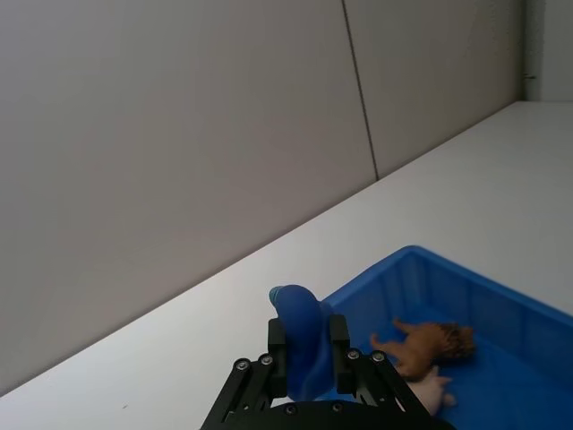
For this image, determine the depth of the point near <429, 345>. In mm, please. No need to be exact. Format: JSON
Answer: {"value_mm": 290}
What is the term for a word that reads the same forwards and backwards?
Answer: Such a word is called a palindrome.
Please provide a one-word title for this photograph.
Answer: Grasping
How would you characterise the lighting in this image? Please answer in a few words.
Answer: Dim and somewhat uneven
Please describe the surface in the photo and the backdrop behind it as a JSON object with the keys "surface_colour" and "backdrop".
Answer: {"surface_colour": "white", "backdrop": "plain pale panels with a dark seam"}
closer one? the box near <429, 267> / pixel <300, 74>
Format: JSON
Answer: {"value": "box near <429, 267>"}
